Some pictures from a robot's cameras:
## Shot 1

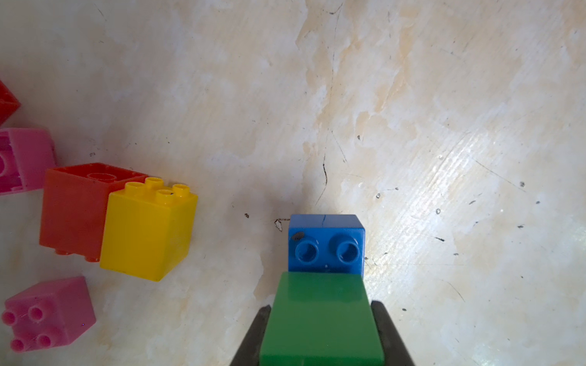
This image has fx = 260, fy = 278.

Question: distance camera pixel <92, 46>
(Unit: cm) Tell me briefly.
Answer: Approximately 15.4cm.

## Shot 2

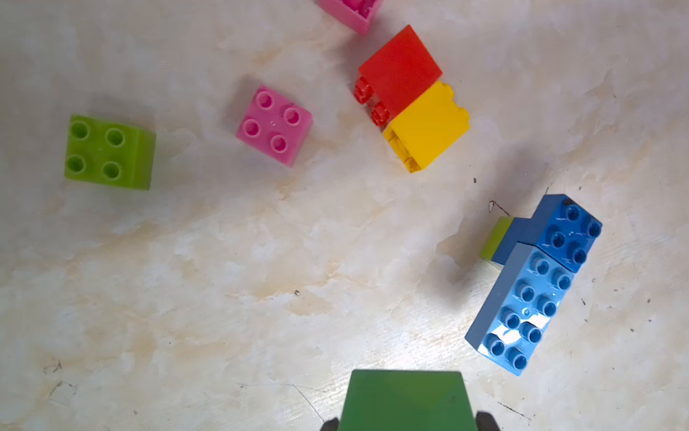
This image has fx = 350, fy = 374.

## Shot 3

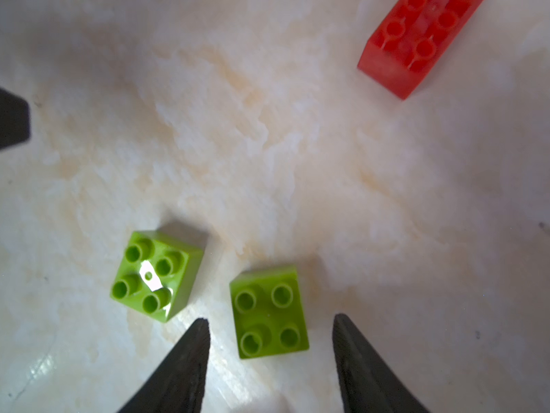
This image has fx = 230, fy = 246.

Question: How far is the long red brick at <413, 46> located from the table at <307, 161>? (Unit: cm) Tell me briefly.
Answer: Close to 6.9cm.

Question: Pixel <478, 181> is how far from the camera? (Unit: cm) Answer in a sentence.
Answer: It's 11.9cm away.

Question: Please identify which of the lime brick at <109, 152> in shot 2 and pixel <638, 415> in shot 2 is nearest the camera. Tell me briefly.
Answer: the lime brick at <109, 152> in shot 2

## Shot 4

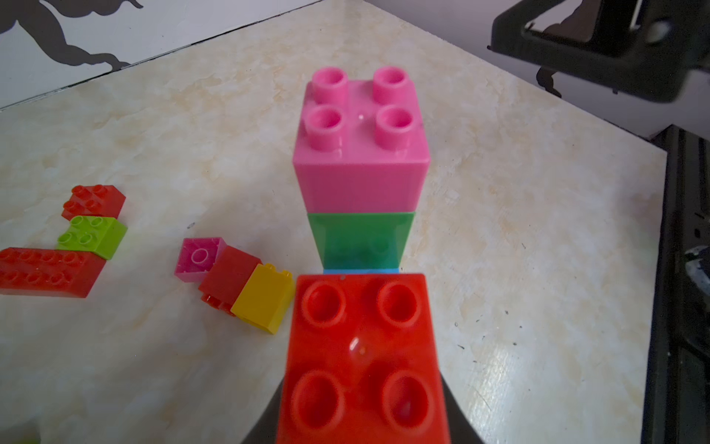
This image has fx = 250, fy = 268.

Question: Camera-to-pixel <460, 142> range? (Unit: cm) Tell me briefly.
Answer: Somewhere near 36.1cm.

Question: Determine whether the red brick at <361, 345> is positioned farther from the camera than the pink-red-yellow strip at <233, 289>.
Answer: nope

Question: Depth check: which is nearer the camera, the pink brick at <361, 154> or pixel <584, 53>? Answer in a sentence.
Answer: The closer one is the pink brick at <361, 154>.

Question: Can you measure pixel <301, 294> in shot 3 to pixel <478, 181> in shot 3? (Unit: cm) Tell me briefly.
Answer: approx 10.5cm

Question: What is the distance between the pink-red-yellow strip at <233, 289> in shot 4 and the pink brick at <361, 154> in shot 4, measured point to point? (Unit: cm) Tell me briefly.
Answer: Somewhere around 17.7cm.

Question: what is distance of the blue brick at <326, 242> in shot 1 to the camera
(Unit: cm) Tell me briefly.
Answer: Maybe 10.1cm.

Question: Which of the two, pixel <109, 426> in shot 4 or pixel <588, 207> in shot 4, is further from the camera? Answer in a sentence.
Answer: The farther one is pixel <588, 207> in shot 4.

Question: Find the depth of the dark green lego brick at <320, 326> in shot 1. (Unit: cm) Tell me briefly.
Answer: Maybe 7.5cm.

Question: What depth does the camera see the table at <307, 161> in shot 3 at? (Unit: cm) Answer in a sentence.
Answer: That's 12.7cm.

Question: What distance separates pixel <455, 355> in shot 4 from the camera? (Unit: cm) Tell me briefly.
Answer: 21.5cm.

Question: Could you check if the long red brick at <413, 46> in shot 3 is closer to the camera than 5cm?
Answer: nope

